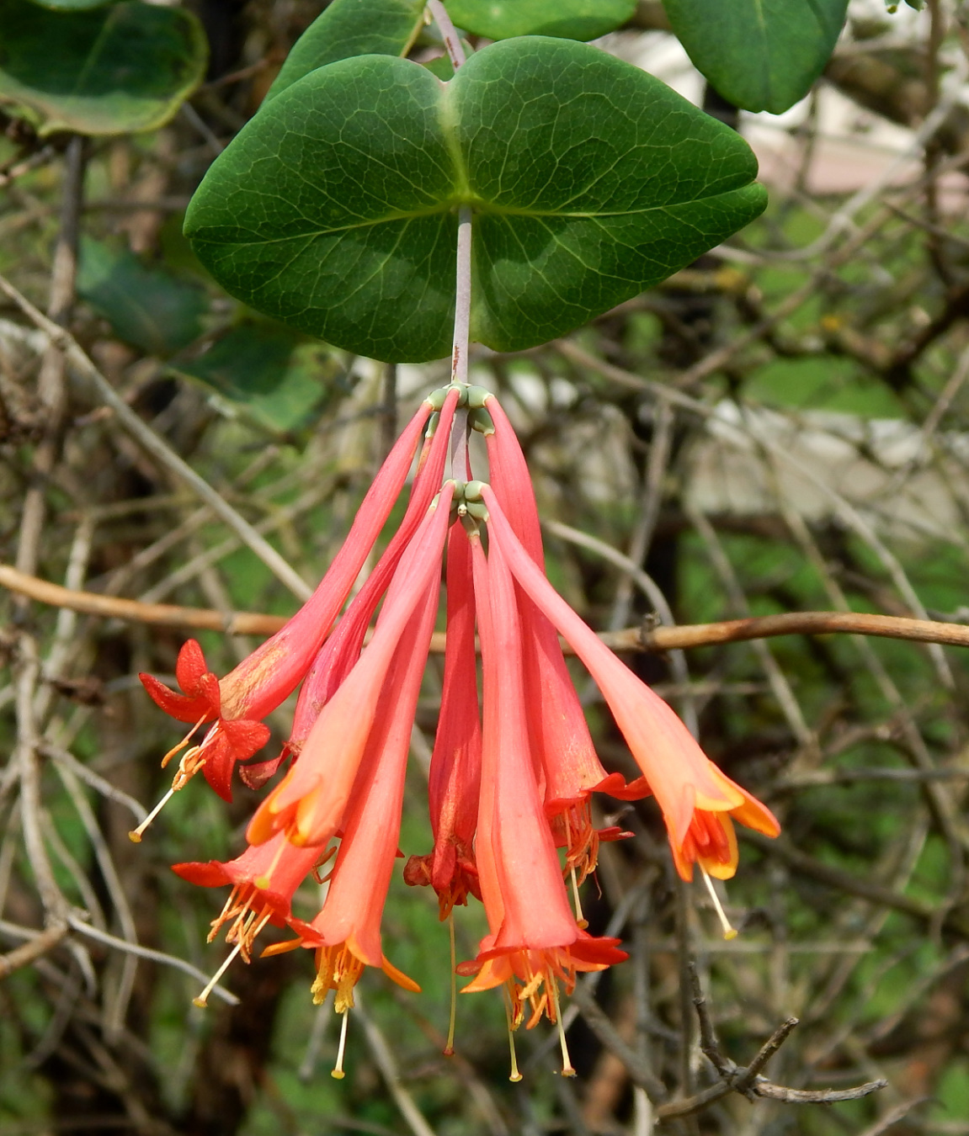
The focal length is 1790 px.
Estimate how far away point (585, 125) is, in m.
0.188
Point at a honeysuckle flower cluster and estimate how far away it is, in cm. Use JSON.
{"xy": [478, 742], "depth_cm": 19.5}
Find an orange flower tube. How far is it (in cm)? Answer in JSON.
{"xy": [517, 831], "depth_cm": 17.9}
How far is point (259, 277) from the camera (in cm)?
20.0
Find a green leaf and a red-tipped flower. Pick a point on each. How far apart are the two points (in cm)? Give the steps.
Green leaf: at (490, 150), depth ≈ 19.2 cm
Red-tipped flower: at (649, 732), depth ≈ 17.8 cm
Gap across the image ≈ 6.3 cm
Depth gap = 19.2 - 17.8 = 1.4 cm
Straight-line distance = sqrt(gap across the image^2 + depth gap^2) = sqrt(6.3^2 + 1.4^2) = 6.5 cm
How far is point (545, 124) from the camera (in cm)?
18.9
